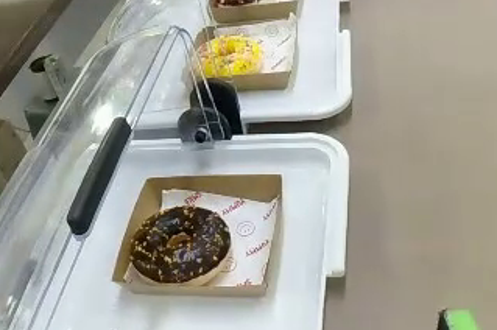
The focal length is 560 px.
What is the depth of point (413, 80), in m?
0.673
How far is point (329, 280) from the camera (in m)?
0.487
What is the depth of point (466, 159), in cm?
56.1
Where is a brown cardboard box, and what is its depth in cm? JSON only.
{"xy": [245, 187], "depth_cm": 55.8}
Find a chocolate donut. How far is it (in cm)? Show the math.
Location: (179, 246)
Edges: (131, 243), (229, 247)
Apparent span = √((229 − 131)² + (247 − 243)²) = 98 px
Real span ≈ 9.1 cm
Distance = focal length × real span ÷ apparent span = 560 × 9.1 ÷ 98 = 52.0 cm
